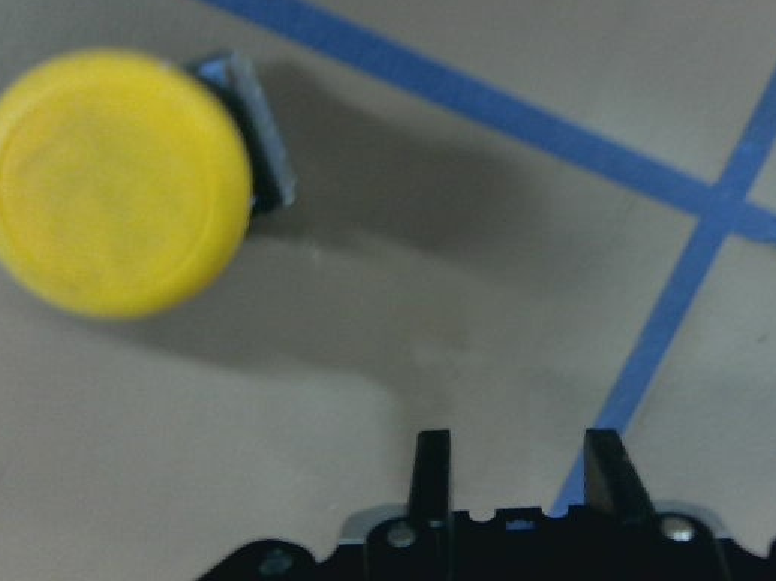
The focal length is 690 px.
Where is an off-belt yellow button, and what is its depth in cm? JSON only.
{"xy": [117, 172], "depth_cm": 10.1}
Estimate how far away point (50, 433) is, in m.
0.184
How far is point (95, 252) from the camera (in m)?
0.103
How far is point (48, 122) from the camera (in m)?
0.098
